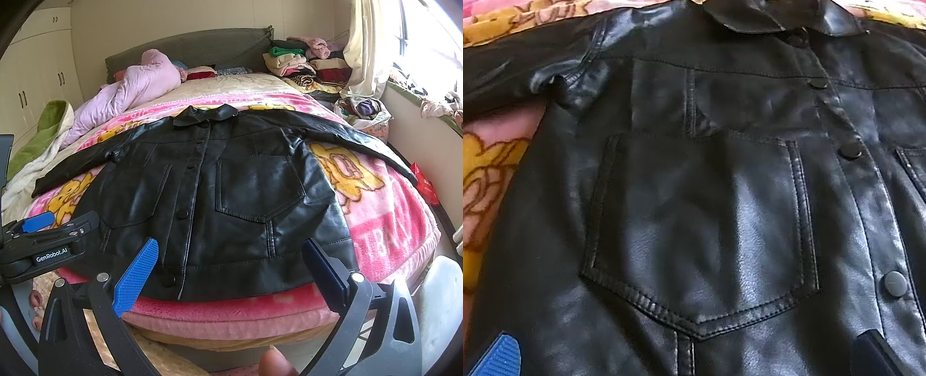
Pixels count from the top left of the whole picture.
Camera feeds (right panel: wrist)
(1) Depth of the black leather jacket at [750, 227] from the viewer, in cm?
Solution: The depth is 23.2 cm.
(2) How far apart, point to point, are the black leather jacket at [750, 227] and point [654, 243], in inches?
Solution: 2.2 in or so.
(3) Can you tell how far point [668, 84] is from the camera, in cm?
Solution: Close to 34.2 cm.
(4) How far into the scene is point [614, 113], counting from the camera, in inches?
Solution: Estimated at 12.4 in.
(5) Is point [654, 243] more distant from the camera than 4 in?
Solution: yep
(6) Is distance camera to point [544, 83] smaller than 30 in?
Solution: yep
